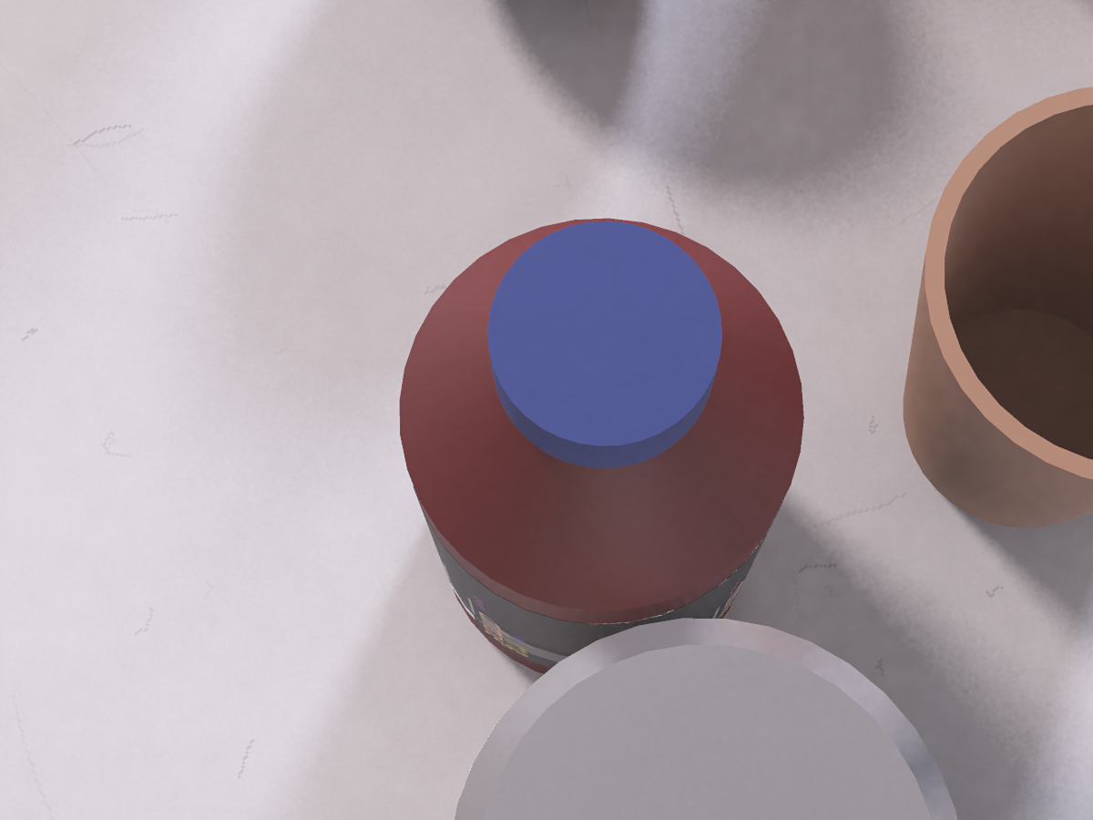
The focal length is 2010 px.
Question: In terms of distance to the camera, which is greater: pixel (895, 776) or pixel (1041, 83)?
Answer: pixel (1041, 83)

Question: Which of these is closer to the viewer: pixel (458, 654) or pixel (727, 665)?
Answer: pixel (727, 665)

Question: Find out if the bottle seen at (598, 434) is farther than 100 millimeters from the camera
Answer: Yes

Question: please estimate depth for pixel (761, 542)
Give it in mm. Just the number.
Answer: 306

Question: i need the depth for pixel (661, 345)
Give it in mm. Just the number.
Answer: 257

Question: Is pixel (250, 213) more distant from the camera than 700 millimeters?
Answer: No

